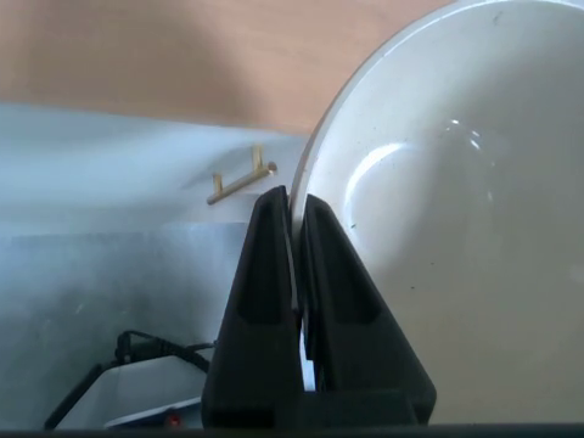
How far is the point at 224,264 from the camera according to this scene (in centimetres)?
105.9

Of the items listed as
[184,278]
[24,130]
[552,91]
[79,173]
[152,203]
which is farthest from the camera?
[184,278]

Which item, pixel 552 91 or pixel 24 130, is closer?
pixel 552 91

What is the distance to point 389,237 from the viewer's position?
0.537ft

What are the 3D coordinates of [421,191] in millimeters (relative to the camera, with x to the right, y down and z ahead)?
(53, -11, 167)

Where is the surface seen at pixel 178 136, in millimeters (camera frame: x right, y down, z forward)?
(-89, -64, 304)

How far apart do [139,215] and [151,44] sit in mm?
484

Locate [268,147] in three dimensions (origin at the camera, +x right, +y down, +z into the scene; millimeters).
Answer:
(-22, -66, 364)

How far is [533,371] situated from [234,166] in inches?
12.65

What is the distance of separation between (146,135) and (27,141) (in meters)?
0.085

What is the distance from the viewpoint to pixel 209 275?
103.1 centimetres

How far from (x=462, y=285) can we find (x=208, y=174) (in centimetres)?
32.3

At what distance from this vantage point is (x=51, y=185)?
1.335 ft

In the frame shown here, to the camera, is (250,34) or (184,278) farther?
(184,278)

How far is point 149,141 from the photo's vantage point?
309mm

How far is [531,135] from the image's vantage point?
0.164 meters

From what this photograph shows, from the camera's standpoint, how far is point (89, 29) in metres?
0.204

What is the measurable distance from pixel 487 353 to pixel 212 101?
0.643ft

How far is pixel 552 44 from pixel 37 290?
92.6 cm

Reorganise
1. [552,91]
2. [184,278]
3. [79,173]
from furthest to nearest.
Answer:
1. [184,278]
2. [79,173]
3. [552,91]

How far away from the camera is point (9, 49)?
179 millimetres

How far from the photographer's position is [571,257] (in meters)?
0.165

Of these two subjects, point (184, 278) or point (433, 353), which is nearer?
point (433, 353)
